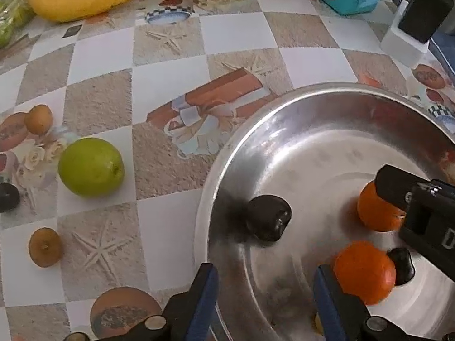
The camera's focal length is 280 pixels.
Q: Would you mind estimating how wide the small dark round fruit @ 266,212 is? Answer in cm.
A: That'd be about 3 cm.
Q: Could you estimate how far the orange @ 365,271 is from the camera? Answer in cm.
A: Estimated at 14 cm.
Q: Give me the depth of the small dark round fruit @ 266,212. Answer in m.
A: Around 0.16 m.
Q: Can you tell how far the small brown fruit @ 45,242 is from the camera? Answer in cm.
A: Looks like 14 cm.
